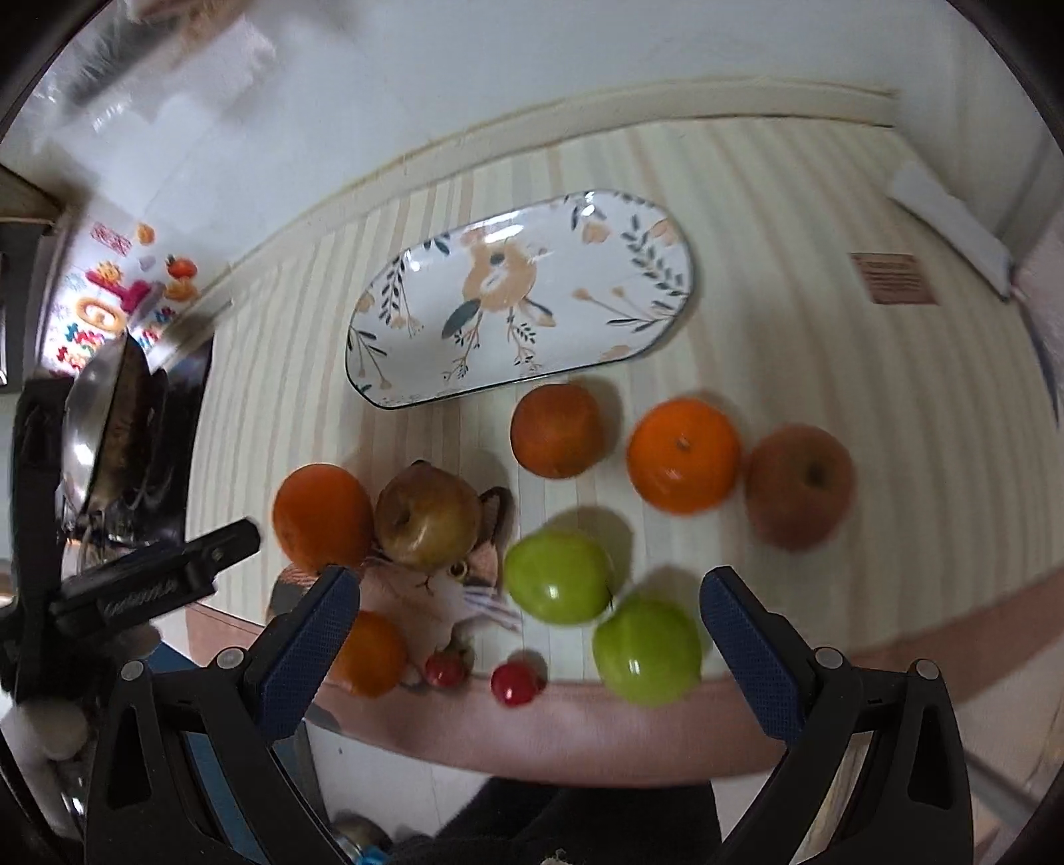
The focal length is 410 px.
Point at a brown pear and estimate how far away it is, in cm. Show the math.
Position in the image: (427, 514)
Edges: (407, 567), (447, 471)
Apparent size = sqrt((447 - 407)^2 + (567 - 471)^2) = 104 px
True size: about 6.1 cm
Depth = focal length * true size / apparent size = 410 * 6.1 / 104 = 24.0 cm
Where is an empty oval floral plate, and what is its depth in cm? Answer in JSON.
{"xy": [523, 299], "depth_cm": 28.9}
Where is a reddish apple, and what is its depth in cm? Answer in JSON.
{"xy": [798, 484], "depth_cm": 15.4}
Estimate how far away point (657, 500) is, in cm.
19.8
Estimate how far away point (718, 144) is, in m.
0.275
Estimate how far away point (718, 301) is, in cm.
24.4
